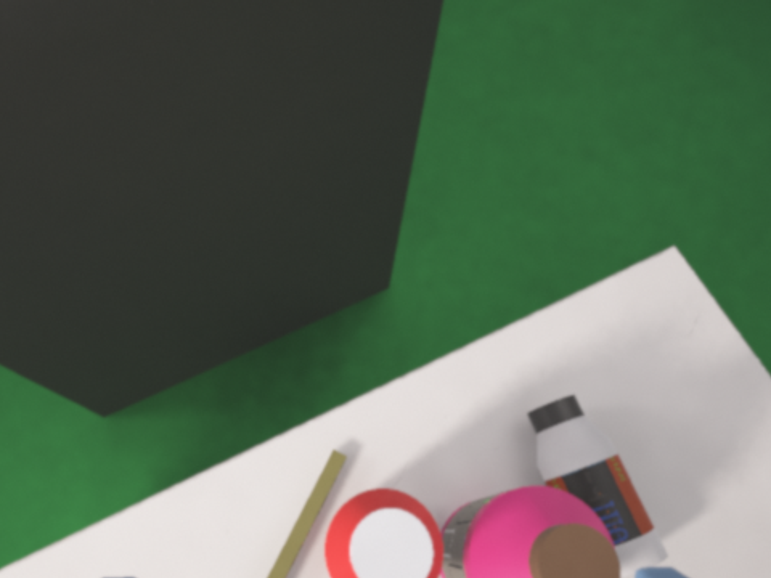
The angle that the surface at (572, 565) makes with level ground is 0°.
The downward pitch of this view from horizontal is 67°.
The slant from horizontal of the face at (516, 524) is 56°.
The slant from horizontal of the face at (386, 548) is 0°.
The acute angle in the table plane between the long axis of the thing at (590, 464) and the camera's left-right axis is 69°.
